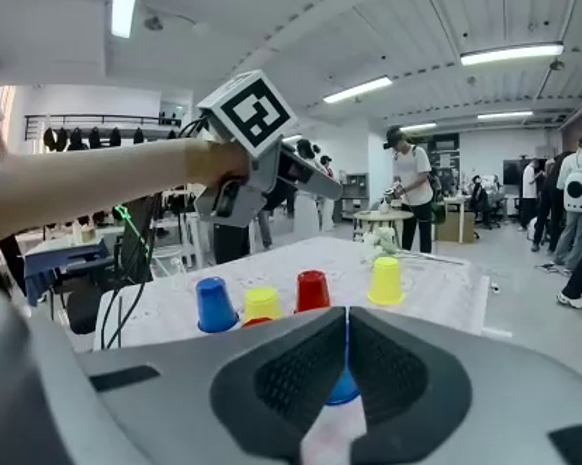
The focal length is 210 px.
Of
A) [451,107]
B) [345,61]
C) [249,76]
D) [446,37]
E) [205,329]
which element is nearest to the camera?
[249,76]

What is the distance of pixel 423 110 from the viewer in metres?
3.914

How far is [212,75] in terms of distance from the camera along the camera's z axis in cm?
299.1

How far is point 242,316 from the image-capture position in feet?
1.303

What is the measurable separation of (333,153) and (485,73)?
150.12 inches

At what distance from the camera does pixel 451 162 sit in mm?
4127

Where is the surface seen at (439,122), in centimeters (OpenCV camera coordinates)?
(348.2, -263.9, 384.7)

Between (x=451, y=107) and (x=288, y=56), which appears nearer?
(x=288, y=56)

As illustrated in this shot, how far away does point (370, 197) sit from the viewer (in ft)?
15.564

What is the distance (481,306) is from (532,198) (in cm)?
457.7

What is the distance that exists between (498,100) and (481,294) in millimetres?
5289

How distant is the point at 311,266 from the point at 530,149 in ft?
21.042

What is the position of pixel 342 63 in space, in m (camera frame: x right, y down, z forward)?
(0.647, -2.537, 2.545)

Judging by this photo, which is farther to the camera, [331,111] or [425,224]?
[331,111]

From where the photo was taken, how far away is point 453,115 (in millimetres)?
3473

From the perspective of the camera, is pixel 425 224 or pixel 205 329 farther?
pixel 425 224

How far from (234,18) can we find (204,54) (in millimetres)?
875

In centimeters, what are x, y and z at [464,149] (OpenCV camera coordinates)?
(439.0, -209.2, 399.2)

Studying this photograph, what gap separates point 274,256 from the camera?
0.732 meters

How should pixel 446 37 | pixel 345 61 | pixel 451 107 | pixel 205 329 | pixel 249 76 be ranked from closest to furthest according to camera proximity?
pixel 249 76 → pixel 205 329 → pixel 446 37 → pixel 345 61 → pixel 451 107

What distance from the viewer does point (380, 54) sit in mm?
2141

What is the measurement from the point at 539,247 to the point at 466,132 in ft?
12.134

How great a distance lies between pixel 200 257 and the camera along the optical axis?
2.593 m
